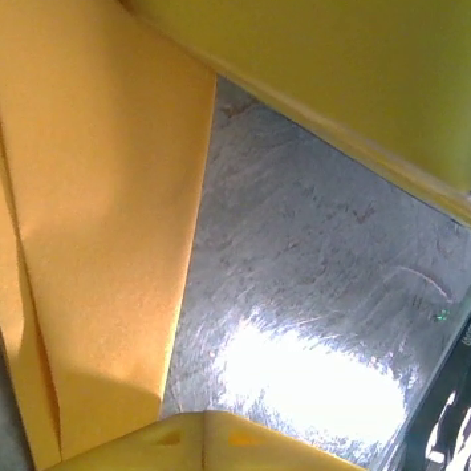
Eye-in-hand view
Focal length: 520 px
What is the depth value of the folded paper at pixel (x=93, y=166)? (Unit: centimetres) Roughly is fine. Somewhere near 6 centimetres.
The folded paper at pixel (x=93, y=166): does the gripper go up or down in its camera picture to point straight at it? Needs to go up.
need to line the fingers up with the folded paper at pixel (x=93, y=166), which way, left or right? Hmm, left.
